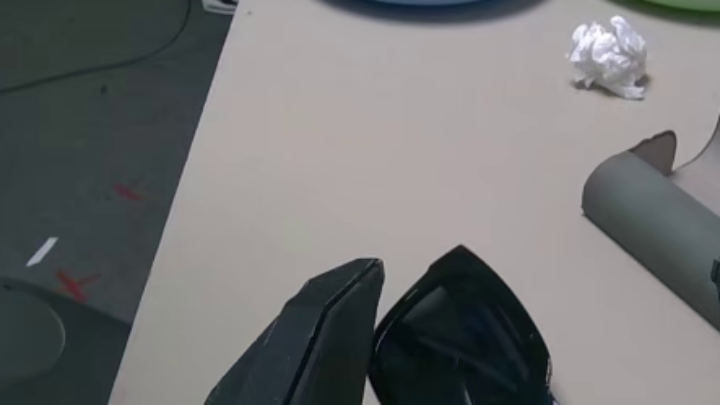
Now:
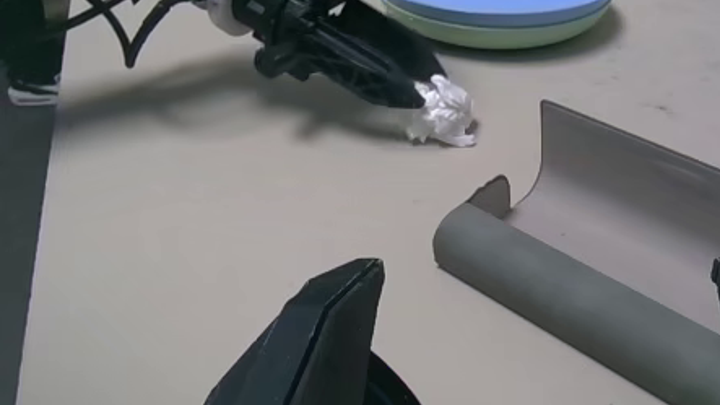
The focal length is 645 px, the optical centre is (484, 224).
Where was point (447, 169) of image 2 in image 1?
[610, 118]
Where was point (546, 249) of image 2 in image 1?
[711, 216]
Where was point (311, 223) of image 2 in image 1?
[459, 147]
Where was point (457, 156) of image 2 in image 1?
[622, 107]
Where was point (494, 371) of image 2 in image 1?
[628, 334]
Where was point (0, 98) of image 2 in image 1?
[194, 2]
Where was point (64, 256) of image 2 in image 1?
[222, 133]
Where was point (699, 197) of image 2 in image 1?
out of view
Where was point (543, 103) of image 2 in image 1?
out of view
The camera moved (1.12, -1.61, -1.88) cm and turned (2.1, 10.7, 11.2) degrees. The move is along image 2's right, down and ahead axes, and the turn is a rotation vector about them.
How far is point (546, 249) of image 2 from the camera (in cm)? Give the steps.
In image 1: (711, 216)
Lens distortion: small
With the camera's turn undone = (711, 216) rotated by (-2.1, -10.7, -11.2) degrees = (580, 209)
Shift in y = 209 - 249 = -40 px
Pixels from centre = 209 - 224 = -15 px
Depth = (focal length * move down - pixels from centre * move ahead) / shift = (645 * (-1.61) - (-15) * (-1.88)) / (-40) = (-1038.45 - 28.2) / (-40) = -1066.65 / (-40) = 26.7 cm
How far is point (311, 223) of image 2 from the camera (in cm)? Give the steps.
In image 1: (459, 147)
Lens distortion: small
With the camera's turn undone = (459, 147) rotated by (-2.1, -10.7, -11.2) degrees = (324, 187)
Shift in y = 187 - 223 = -36 px
Pixels from centre = 187 - 224 = -37 px
Depth = (focal length * move down - pixels from centre * move ahead) / shift = (645 * (-1.61) - (-37) * (-1.88)) / (-36) = (-1038.45 - 69.56) / (-36) = -1108.01 / (-36) = 30.8 cm
